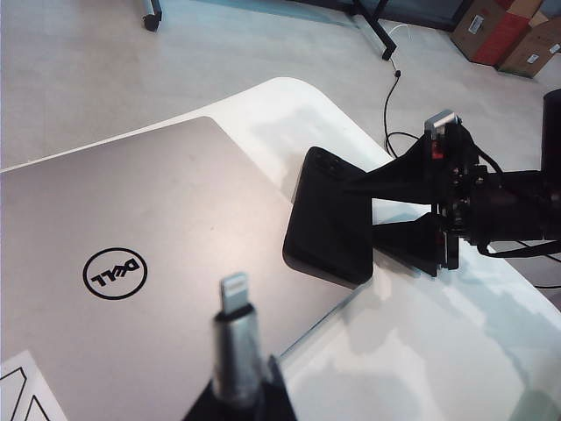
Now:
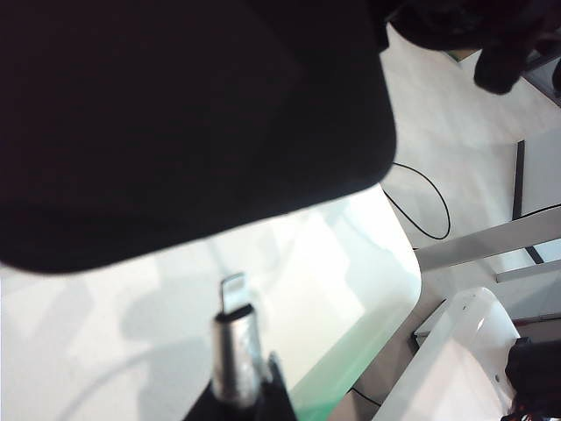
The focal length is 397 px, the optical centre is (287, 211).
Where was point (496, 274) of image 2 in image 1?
out of view
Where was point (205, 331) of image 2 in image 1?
out of view
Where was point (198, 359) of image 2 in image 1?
out of view
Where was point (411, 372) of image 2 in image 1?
out of view
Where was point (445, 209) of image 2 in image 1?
out of view
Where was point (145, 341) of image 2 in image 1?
out of view
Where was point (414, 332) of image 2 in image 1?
out of view
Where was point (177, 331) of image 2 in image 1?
out of view
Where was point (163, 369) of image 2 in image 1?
out of view
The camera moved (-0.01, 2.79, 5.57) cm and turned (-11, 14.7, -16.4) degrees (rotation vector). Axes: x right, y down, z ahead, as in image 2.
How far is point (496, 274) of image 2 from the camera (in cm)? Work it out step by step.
Match in image 1: out of view, so can't triangulate
Estimated depth ≈ 206.8 cm
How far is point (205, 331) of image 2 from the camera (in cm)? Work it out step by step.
Match in image 1: out of view, so can't triangulate
Estimated depth ≈ 25.4 cm
